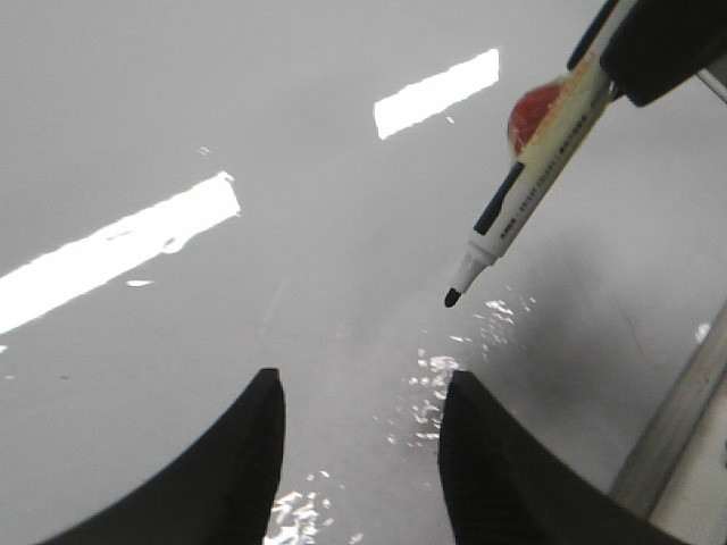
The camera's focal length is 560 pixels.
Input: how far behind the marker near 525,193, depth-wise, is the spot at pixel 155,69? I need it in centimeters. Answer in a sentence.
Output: I'd say 9.6 centimeters.
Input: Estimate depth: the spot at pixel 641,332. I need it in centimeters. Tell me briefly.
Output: Close to 33.7 centimeters.
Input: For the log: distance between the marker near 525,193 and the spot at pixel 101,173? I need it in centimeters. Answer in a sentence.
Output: That's roughly 18.2 centimeters.
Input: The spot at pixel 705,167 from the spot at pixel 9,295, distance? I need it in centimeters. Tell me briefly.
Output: Approximately 49.5 centimeters.
